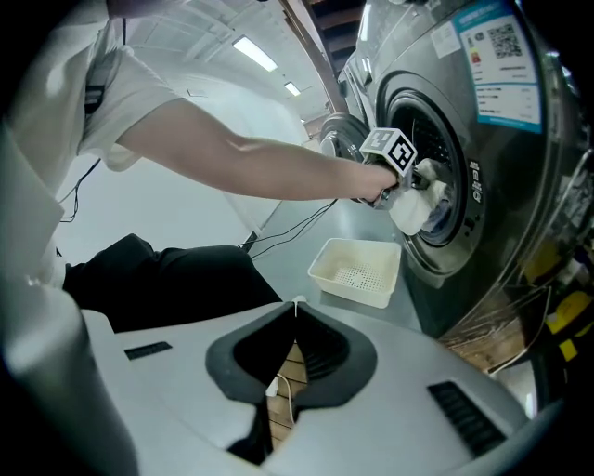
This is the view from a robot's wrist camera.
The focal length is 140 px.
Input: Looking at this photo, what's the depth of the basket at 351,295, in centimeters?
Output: Approximately 53.8 cm
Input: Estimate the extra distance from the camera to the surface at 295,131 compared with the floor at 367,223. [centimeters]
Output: Approximately 215.3 cm
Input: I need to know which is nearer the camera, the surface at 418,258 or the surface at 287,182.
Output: The surface at 287,182
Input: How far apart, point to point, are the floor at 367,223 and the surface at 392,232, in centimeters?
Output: Approximately 20.3 cm
